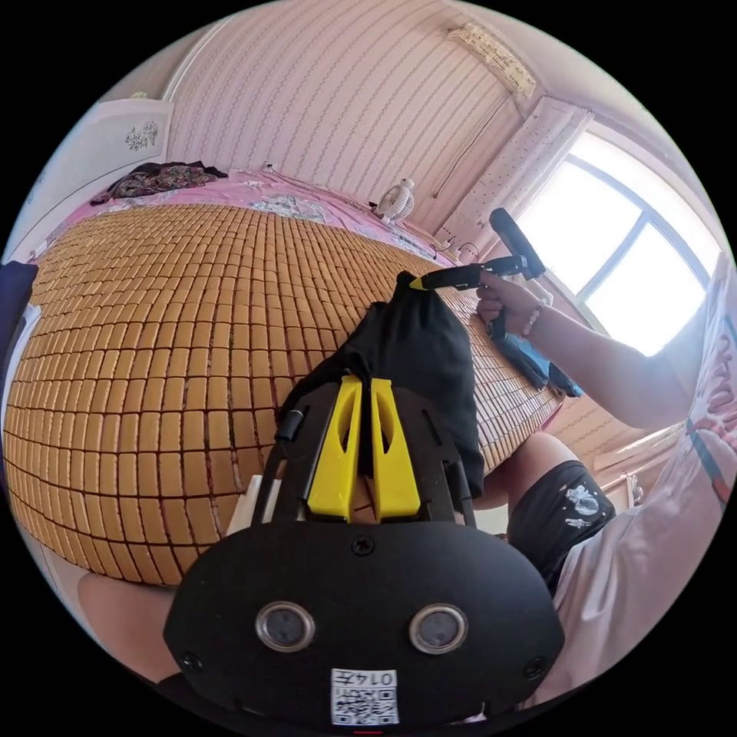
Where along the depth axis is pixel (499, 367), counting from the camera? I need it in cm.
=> Pixel (499, 367) sits 55.6 cm from the camera.
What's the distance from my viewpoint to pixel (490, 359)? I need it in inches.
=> From the lens, pixel (490, 359) is about 21.7 in away.
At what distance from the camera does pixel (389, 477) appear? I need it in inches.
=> Measured from the camera, pixel (389, 477) is 2.7 in away.
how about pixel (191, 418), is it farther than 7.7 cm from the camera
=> yes
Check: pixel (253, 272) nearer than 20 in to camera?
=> yes
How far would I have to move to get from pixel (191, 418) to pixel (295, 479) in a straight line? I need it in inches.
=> A string stretched from pixel (191, 418) to pixel (295, 479) would measure 6.9 in.
